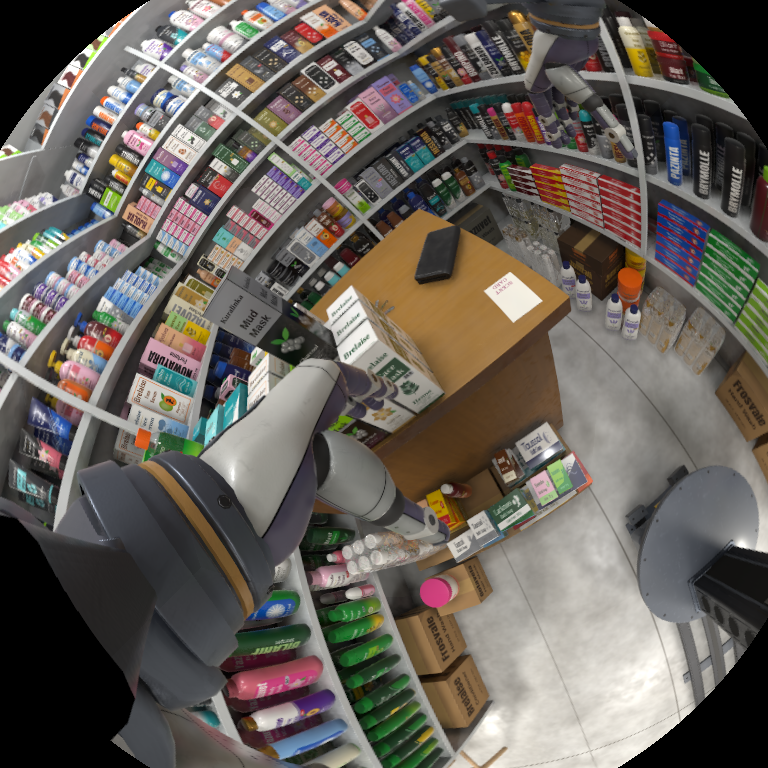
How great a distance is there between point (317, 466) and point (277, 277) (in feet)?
4.462

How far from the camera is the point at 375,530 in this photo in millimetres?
1124

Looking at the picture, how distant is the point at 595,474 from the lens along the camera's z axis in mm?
734

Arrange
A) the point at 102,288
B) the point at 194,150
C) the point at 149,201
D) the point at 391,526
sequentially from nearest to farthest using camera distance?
the point at 391,526
the point at 102,288
the point at 194,150
the point at 149,201

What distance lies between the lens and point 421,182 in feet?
3.789

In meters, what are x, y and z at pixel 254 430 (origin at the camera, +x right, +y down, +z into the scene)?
(-0.042, 0.015, 0.080)

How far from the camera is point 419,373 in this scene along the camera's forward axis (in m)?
0.346

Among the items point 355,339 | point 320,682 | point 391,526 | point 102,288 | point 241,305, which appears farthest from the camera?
point 102,288

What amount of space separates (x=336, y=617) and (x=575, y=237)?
5.229ft

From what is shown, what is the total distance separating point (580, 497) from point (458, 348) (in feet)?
2.689

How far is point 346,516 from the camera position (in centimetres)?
86.6

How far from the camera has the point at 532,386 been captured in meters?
0.535

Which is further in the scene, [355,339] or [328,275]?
[328,275]

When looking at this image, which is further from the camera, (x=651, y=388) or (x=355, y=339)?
(x=651, y=388)

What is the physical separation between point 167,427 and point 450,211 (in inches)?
60.04

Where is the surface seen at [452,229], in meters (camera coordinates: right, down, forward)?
(0.147, -0.332, 0.505)

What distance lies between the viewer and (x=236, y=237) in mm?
986

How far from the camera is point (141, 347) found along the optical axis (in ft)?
2.313

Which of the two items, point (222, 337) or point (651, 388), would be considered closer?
point (651, 388)

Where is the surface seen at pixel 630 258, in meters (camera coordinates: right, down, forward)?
(0.970, -0.494, 0.668)

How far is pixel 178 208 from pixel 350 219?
82.0 cm

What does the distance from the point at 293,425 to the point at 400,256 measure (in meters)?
0.631

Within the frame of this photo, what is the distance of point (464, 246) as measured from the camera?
49.6 cm
